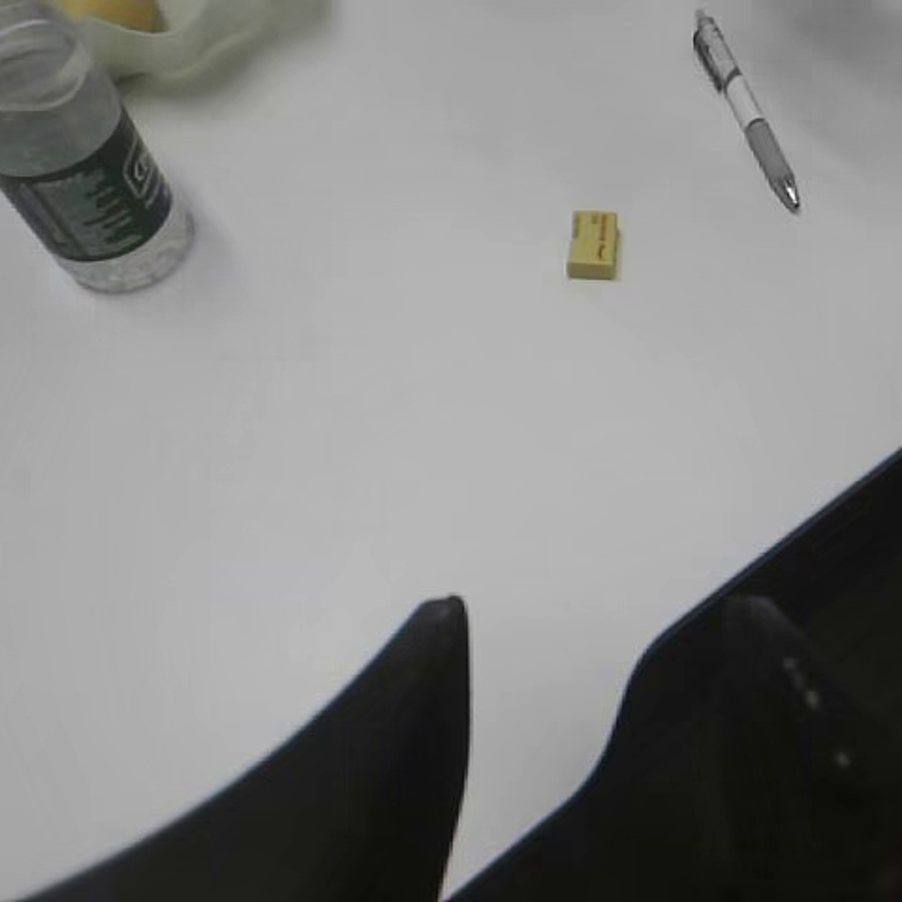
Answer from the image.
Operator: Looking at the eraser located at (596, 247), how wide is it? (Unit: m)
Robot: ~0.022 metres
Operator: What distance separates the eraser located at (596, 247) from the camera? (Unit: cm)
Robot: ~41.7 centimetres
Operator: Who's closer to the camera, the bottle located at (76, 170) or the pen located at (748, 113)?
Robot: The bottle
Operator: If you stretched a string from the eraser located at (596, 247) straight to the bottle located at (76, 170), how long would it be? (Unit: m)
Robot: ~0.212 metres
